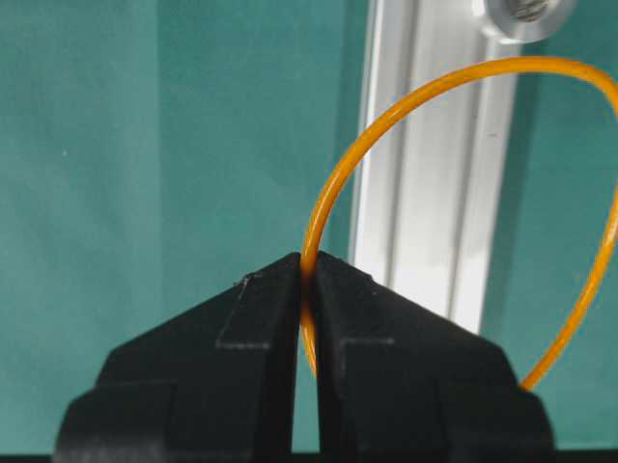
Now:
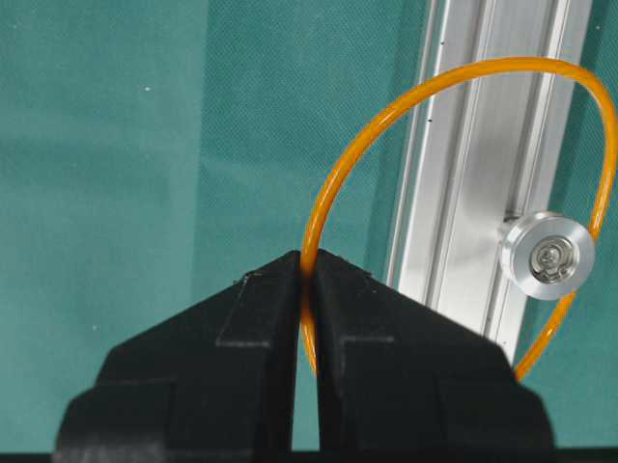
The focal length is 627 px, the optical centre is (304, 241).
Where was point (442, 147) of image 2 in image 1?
out of view
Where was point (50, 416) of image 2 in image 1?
[28, 255]
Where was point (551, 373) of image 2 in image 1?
[551, 185]
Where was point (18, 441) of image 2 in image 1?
out of view
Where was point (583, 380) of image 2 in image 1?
[587, 191]
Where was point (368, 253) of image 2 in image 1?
[340, 57]
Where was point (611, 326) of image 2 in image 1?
[613, 127]
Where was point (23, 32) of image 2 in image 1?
out of view
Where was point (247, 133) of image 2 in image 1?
out of view
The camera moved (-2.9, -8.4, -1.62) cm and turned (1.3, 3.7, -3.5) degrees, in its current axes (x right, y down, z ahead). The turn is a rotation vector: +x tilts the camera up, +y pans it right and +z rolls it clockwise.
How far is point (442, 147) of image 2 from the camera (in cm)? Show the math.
Match in image 1: out of view, so can't triangulate
Depth by eye ≈ 27.1 cm
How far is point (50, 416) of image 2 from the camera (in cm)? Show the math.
Match in image 1: (28, 255)
Lens distortion: small
With the camera's turn undone = (28, 255) rotated by (-1.3, -3.7, 3.5) degrees = (-23, 251)
Shift in y = 251 - 416 = -165 px
Pixels from centre = 251 - 241 = 10 px
Depth = (focal length · move down - pixels from centre · move ahead) / shift = (627 · (-8.4) - 10 · (-1.62)) / (-165) = (-5266.8 - (-16.2)) / (-165) = -5250.6 / (-165) = 31.8 cm
